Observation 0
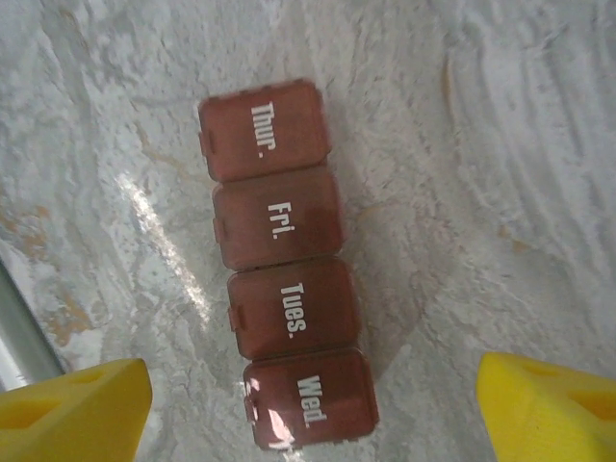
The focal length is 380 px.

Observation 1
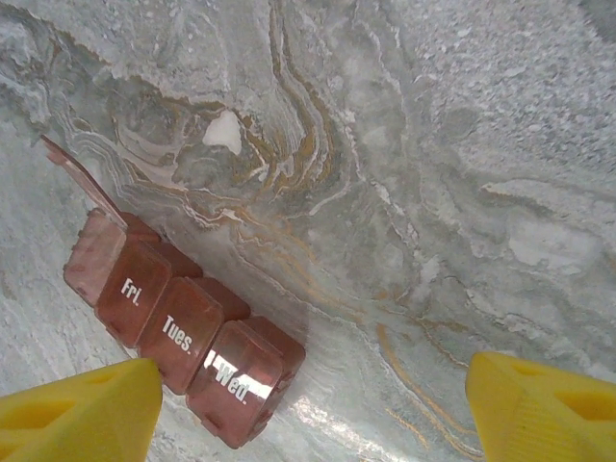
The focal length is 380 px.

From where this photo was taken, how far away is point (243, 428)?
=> 13 centimetres
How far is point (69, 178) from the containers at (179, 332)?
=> 12 centimetres
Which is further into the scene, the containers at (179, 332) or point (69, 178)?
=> point (69, 178)
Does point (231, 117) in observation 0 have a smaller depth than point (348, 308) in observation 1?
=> yes
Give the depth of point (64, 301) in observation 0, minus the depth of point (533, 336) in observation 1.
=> 3 centimetres
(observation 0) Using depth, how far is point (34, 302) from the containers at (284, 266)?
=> 10 centimetres
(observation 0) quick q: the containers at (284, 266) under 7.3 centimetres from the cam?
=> no
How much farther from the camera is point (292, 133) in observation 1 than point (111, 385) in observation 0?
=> 8 centimetres
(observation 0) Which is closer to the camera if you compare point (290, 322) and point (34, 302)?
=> point (290, 322)
